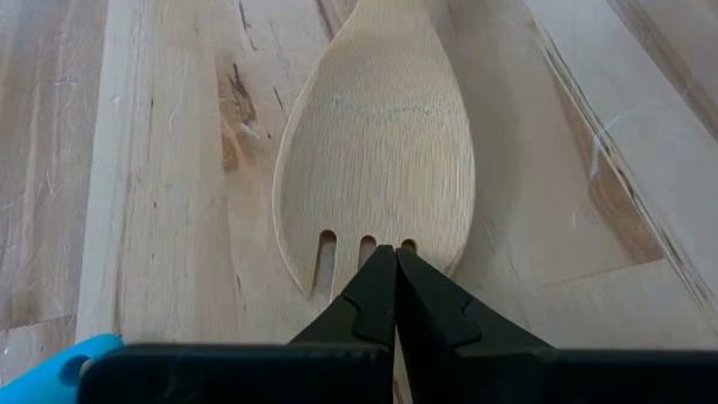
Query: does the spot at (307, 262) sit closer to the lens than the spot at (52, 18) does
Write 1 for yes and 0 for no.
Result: 1
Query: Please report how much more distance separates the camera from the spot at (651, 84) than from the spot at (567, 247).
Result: 2.6 cm.
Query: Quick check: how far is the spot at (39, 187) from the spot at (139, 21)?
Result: 8.5 cm.
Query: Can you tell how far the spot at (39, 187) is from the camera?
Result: 14.2 cm.
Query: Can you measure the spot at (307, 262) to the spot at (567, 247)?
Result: 8.8 cm.
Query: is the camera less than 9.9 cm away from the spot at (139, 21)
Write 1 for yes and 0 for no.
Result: 0
